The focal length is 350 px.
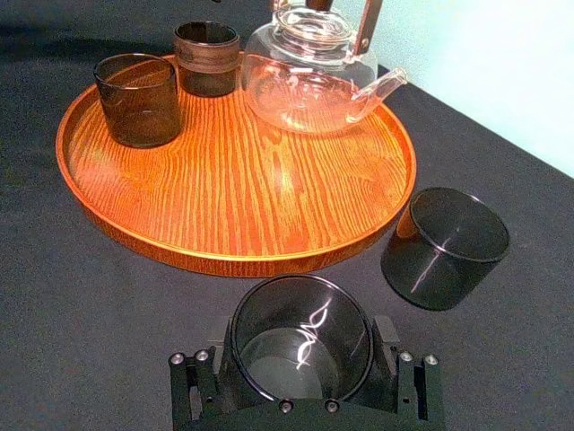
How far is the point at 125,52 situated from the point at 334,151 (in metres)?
0.321

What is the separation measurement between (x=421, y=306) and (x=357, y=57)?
22.2 cm

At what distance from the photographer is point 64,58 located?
42.9cm

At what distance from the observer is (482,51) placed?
420mm

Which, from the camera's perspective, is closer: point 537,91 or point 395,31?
point 537,91

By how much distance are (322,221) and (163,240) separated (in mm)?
122

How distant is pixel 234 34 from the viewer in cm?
38.8

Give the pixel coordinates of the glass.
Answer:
[300,345]

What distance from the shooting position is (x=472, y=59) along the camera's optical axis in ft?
1.423

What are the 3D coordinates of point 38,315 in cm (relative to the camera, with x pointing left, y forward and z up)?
(14.9, 20.7, -5.6)

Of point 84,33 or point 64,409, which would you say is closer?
point 64,409

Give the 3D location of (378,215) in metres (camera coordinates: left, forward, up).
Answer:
(-0.075, 0.298, 0.004)

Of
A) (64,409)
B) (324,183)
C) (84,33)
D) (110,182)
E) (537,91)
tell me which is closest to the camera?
(64,409)

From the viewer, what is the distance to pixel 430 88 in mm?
494

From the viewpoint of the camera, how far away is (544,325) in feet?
0.806

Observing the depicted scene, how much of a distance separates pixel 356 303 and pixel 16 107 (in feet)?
1.249

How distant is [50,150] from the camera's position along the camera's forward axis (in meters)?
0.310

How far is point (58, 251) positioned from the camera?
23.9cm
